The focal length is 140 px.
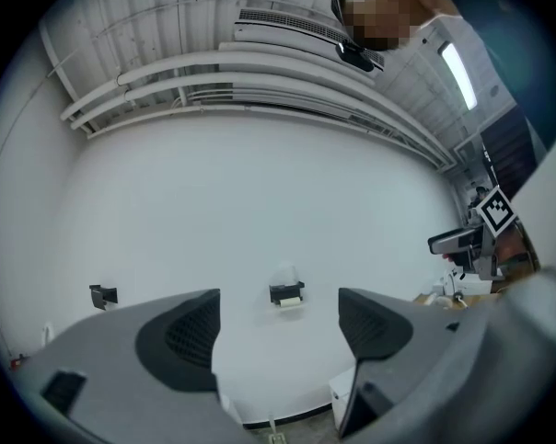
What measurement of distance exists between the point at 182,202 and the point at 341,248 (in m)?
1.023

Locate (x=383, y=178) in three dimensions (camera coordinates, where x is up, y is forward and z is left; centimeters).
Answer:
(44.4, 116.7, -106.6)

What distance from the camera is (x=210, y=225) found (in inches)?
28.21

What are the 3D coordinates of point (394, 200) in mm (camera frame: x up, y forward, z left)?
(214, 1115, -1147)

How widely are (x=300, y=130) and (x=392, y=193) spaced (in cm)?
109.3

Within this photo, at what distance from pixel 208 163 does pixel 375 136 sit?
195.5cm

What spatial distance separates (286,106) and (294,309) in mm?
1622

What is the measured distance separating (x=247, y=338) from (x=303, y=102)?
5.958 ft

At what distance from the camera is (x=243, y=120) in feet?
3.264

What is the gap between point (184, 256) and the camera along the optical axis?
0.642m

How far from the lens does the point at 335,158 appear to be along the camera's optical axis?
1072 mm

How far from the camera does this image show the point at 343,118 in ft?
3.943

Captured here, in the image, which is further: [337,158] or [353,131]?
[353,131]

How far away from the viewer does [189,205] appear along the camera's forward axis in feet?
2.363

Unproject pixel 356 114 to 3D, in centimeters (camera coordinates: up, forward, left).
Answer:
(114.3, 112.2, -82.3)

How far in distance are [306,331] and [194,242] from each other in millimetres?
799

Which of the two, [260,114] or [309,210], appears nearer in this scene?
[309,210]

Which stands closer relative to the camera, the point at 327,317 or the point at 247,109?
the point at 327,317

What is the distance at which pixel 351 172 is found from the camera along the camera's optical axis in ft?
3.502

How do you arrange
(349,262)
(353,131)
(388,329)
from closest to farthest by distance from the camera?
(388,329)
(349,262)
(353,131)

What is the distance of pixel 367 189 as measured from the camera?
1.056 m

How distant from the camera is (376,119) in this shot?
3.794ft

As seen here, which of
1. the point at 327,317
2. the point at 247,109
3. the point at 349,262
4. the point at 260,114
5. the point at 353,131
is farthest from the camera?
the point at 353,131
